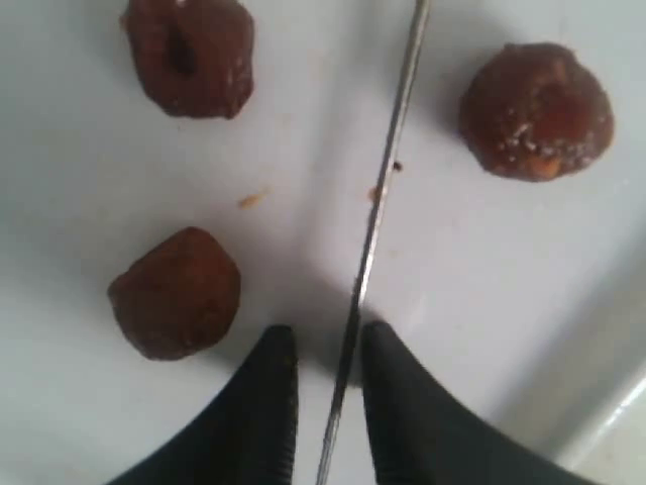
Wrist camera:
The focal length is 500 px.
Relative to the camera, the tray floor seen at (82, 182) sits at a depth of 4 inches.
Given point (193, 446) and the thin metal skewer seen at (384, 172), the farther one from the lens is the thin metal skewer seen at (384, 172).
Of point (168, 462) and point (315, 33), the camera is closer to point (168, 462).
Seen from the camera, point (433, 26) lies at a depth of 4 inches.
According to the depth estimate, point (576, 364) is 4 inches from the camera.
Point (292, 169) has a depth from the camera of 4 inches.
